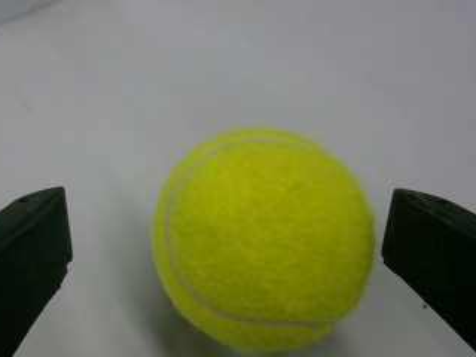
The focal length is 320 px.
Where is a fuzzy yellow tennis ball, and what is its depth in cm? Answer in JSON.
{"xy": [264, 240], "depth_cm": 7.3}
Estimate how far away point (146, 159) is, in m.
0.156
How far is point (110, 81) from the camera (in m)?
0.181
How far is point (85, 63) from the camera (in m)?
0.187
